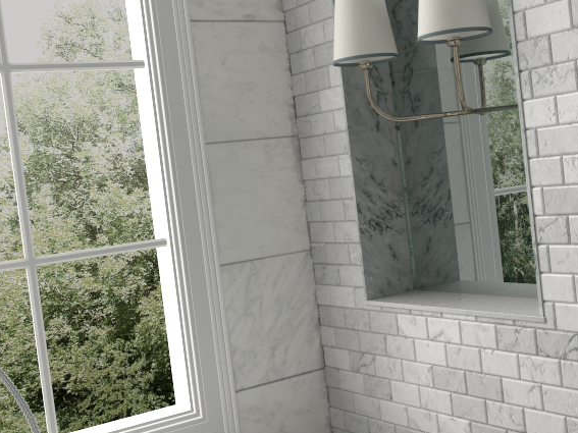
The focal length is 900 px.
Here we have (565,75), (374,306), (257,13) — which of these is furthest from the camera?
(257,13)

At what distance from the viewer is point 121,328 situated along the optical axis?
793 centimetres

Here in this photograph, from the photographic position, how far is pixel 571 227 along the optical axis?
1.97m

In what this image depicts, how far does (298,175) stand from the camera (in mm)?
2878

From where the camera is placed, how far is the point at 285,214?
2.85 metres

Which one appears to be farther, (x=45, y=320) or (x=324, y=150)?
(x=45, y=320)

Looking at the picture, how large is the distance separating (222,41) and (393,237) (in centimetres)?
79

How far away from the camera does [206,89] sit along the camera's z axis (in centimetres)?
272

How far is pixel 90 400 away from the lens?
777 centimetres

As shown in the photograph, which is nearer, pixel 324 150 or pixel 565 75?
pixel 565 75

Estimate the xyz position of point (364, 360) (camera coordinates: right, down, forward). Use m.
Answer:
(0.23, 0.43, 2.72)

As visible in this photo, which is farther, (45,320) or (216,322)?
(45,320)

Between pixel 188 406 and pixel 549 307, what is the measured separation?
116 centimetres

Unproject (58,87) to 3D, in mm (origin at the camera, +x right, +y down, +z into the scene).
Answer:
(-1912, -1079, 7689)

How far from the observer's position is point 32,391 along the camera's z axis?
753 cm

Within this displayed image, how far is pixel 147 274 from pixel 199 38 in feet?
18.2

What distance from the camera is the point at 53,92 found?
7666 millimetres

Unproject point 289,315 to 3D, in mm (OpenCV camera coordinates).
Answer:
(1, 311, 2850)

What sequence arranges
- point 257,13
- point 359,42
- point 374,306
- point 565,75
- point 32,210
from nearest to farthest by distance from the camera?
point 565,75, point 359,42, point 374,306, point 257,13, point 32,210

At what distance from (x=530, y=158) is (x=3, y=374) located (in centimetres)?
136

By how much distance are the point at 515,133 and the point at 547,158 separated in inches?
13.0

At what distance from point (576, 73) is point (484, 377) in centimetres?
81

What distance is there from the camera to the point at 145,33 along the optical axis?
8.62 feet
